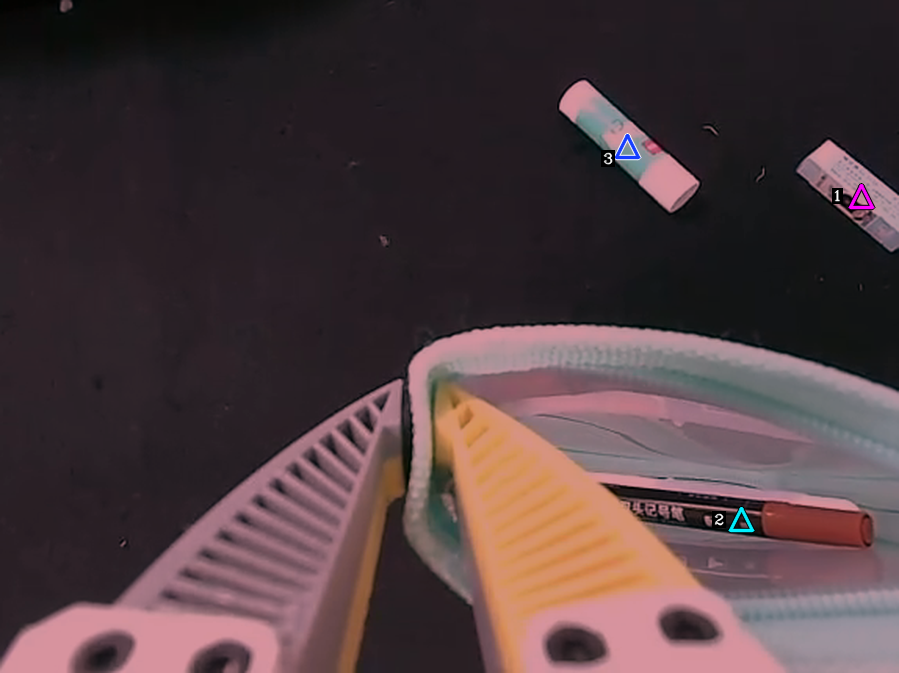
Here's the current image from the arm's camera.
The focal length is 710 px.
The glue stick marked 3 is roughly 1.7 centimetres across.
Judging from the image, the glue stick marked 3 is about 6.9 centimetres long.
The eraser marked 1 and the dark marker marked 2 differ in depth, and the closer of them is the dark marker.
